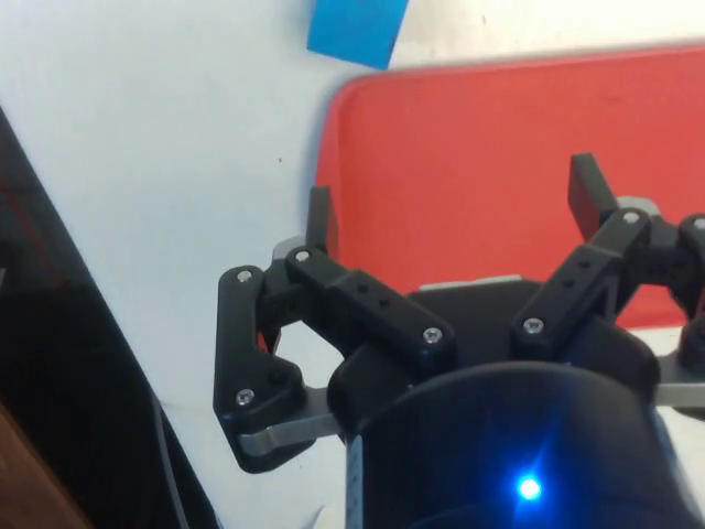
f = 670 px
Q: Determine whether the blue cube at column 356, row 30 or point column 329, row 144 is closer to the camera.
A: the blue cube at column 356, row 30
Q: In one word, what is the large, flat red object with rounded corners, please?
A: Tray
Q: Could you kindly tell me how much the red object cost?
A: I'm afraid I can't tell its price from the photo.
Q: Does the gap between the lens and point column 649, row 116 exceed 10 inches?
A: yes
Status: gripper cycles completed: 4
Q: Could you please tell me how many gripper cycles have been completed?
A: 4 cycles
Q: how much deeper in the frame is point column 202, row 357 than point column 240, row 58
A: approx. 7.8 inches
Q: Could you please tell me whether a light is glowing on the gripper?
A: Yes, it is.
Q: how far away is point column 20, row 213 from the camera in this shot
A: approx. 57.5 inches
